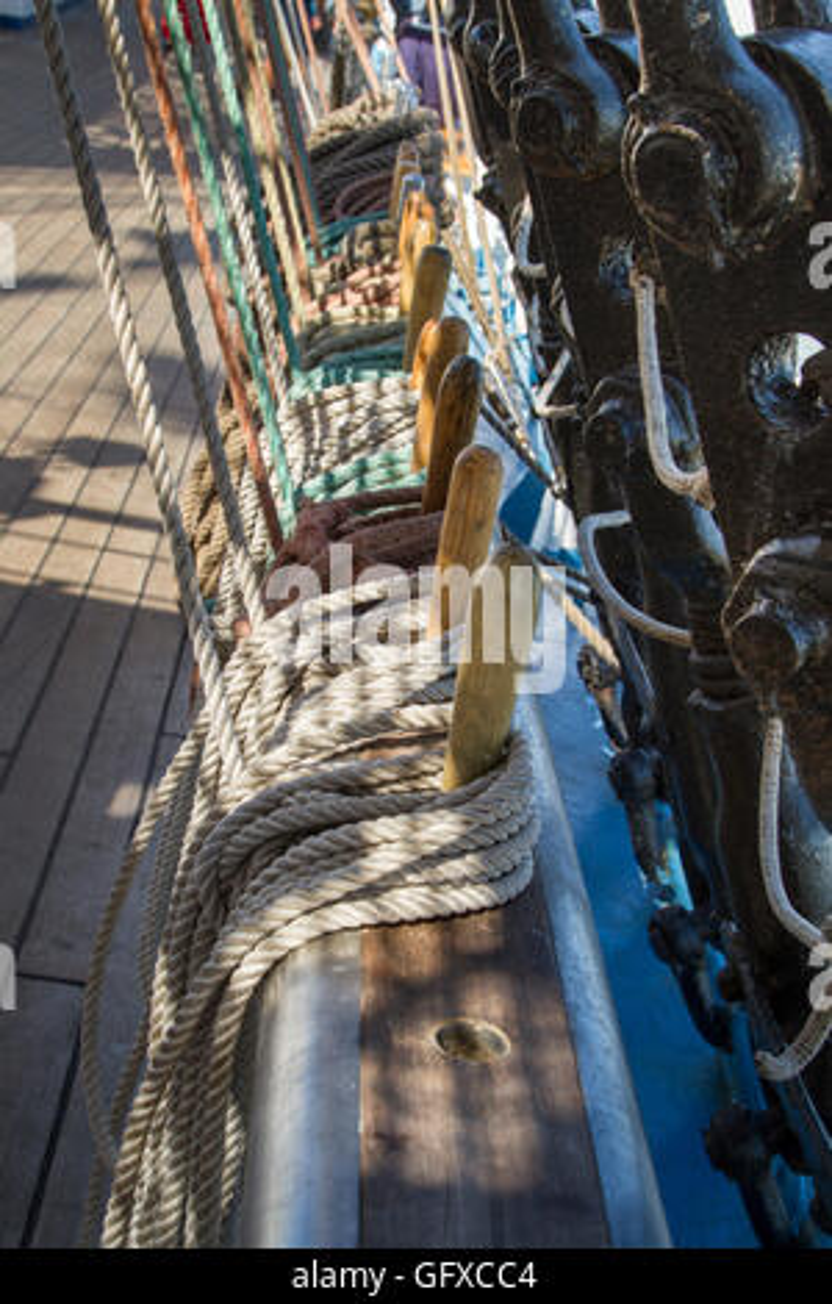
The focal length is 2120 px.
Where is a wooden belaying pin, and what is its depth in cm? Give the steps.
Location: (492, 664)
Opposite edges: (461, 786), (520, 547)
Span in the image = sqrt((520 - 461)^2 + (786 - 547)^2) = 246 px
Real span ≈ 19.0 cm
Depth = focal length * real span / span in the image = 2120 * 19.0 / 246 = 163.7 cm
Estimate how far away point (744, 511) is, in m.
1.658
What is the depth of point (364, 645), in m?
1.893
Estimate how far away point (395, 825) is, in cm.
167.2
